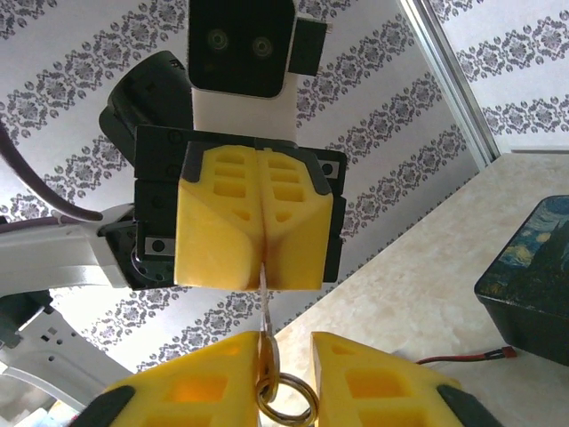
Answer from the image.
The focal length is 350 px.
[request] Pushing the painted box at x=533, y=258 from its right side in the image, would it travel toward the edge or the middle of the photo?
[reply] the middle
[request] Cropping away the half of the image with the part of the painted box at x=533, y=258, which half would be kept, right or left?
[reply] left
